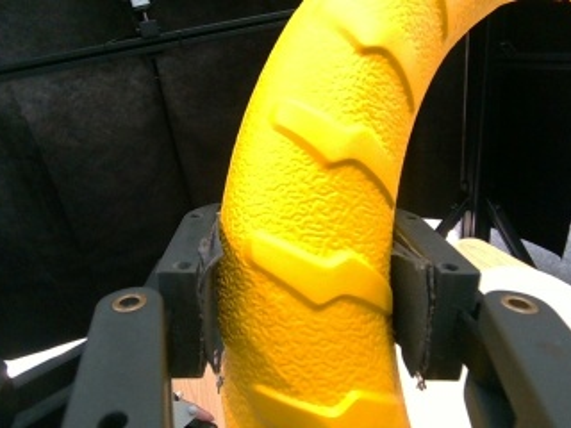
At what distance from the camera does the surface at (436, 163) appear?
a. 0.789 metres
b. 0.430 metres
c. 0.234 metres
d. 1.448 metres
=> d
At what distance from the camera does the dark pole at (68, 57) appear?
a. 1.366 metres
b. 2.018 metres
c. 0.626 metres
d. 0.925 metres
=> d
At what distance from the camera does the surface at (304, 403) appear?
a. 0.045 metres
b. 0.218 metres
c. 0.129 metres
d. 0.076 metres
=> d
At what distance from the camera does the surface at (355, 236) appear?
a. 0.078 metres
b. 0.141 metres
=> a
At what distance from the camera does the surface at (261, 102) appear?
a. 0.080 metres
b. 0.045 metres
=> a
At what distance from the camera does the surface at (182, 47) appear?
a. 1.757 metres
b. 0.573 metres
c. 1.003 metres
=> c
